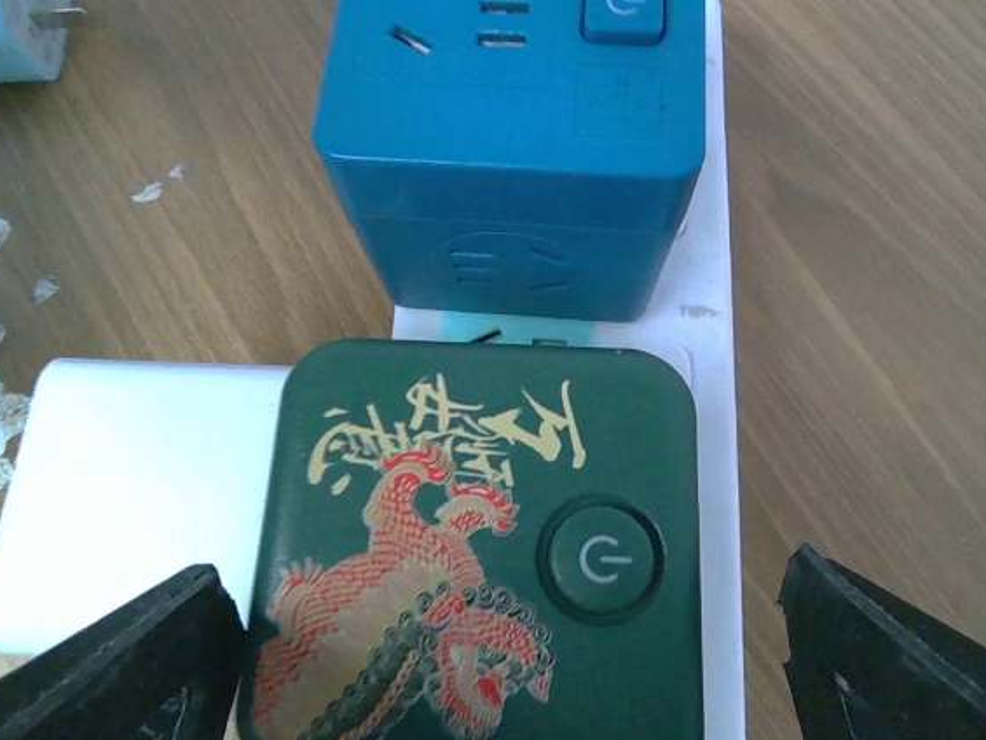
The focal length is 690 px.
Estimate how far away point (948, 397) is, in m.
0.181
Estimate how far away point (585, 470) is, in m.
0.086
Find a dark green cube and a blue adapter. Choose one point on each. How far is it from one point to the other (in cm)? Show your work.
Dark green cube: pixel (477, 608), depth ≈ 8.1 cm
Blue adapter: pixel (508, 137), depth ≈ 10.1 cm
Difference across the image ≈ 6.3 cm
Depth difference = 10.1 − 8.1 = 2.0 cm
Total distance = √(difference across the image² + depth difference²) = √(6.3² + 2.0²) = 6.6 cm
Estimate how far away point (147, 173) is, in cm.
20.1
